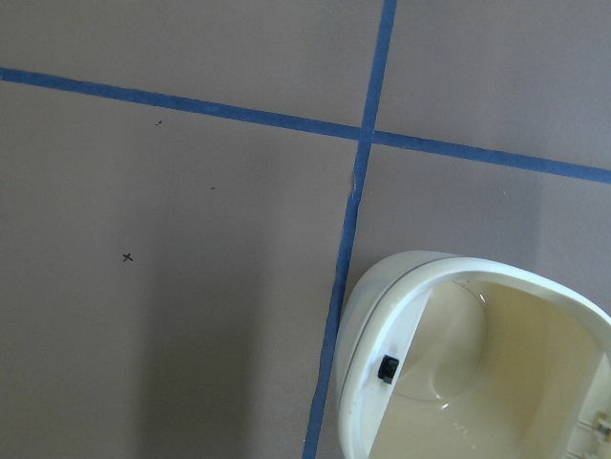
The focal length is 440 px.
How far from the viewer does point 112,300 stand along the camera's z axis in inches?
13.69

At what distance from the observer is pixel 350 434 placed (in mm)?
209

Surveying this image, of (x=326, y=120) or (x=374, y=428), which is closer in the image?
(x=374, y=428)

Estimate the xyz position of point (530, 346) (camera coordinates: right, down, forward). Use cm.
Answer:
(14.9, 7.9, 29.4)

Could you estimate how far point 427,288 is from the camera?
8.25 inches

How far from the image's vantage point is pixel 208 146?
34.3cm

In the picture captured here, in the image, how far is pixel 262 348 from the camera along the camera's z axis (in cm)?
34.8

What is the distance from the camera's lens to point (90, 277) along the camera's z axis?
347 millimetres

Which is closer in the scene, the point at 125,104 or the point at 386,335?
the point at 386,335

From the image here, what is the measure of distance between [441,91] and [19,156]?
33.3 centimetres

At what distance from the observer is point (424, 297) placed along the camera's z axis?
21.3 centimetres

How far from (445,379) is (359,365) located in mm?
162

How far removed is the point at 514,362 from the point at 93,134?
356mm

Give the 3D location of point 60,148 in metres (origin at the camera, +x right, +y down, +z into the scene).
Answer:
(-0.192, -0.062, 0.344)

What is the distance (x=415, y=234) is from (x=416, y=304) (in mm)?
139

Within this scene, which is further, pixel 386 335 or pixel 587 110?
pixel 587 110

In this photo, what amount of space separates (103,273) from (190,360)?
0.10 meters

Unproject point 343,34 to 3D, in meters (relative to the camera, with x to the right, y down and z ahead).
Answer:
(0.028, -0.149, 0.340)

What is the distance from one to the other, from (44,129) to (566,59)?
409 mm

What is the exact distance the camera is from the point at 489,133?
341 mm

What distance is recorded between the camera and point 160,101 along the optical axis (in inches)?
13.47
